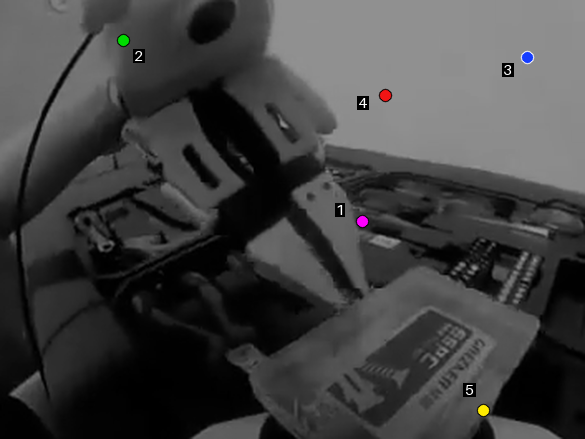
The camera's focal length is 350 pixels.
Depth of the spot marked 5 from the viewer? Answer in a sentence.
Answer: I'd say 9.9 centimetres.
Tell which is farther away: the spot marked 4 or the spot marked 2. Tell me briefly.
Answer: The spot marked 4, I'd say.
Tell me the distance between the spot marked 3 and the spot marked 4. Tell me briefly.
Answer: About 31.5 centimetres, straight-line.
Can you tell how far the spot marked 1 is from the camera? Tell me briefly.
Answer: About 31.3 centimetres.
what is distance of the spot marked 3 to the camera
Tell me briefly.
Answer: Approximately 46.5 centimetres.
